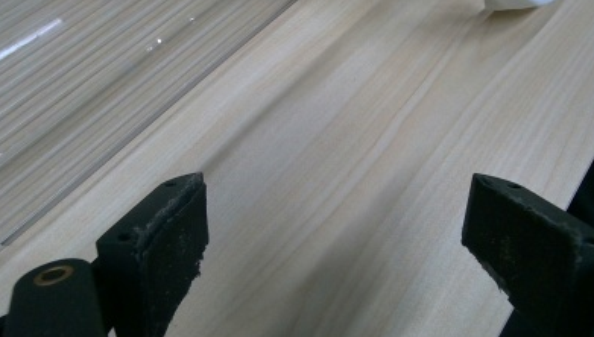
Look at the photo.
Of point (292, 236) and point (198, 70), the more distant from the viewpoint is point (198, 70).
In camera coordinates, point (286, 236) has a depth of 139 mm.
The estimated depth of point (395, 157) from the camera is 152 mm.
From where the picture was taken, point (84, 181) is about 144 mm away.
